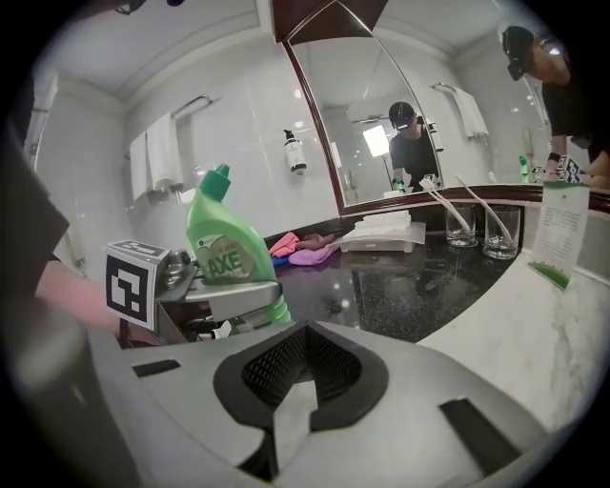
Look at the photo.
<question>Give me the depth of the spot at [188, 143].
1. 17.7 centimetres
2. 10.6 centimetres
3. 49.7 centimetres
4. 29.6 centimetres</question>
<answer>3</answer>
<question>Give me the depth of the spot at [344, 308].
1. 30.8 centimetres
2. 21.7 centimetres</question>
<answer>2</answer>
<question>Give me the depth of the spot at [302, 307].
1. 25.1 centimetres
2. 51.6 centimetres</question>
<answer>1</answer>
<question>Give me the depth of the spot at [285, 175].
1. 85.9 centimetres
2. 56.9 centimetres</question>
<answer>2</answer>
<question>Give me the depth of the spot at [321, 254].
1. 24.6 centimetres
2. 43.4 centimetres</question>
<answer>2</answer>
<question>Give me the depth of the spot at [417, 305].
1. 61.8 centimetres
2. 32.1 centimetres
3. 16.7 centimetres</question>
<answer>3</answer>
